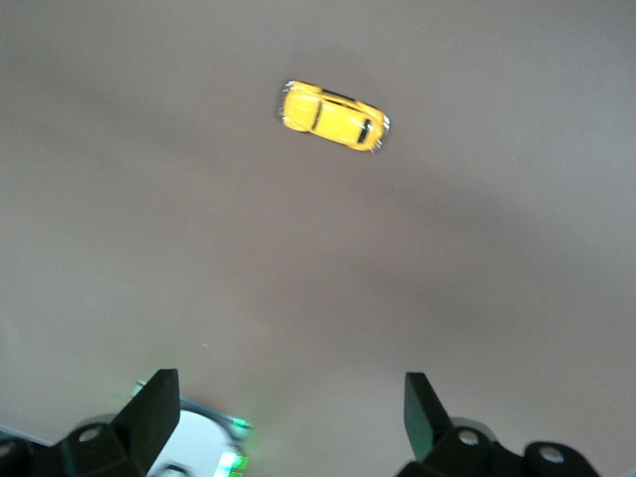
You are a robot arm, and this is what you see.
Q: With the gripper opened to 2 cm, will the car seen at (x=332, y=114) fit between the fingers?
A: No
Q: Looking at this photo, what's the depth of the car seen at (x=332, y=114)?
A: It's about 37.6 cm away.
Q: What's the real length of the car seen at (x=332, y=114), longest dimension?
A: Roughly 10.8 cm.
